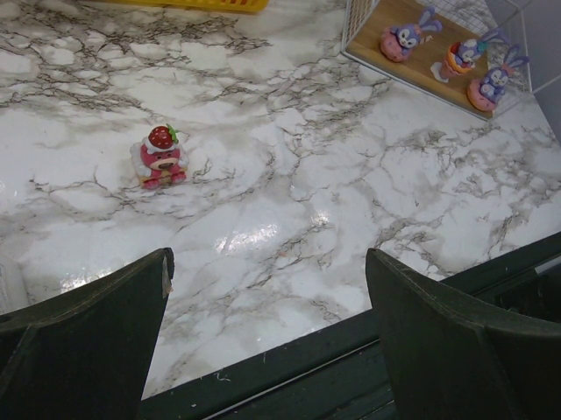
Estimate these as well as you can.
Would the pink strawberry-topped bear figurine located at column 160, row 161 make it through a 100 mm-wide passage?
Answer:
yes
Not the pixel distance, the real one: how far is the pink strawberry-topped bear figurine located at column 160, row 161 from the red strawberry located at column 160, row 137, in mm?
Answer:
28 mm
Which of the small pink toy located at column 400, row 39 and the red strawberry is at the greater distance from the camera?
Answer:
the small pink toy
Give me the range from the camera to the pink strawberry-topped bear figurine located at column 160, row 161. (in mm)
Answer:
324 mm
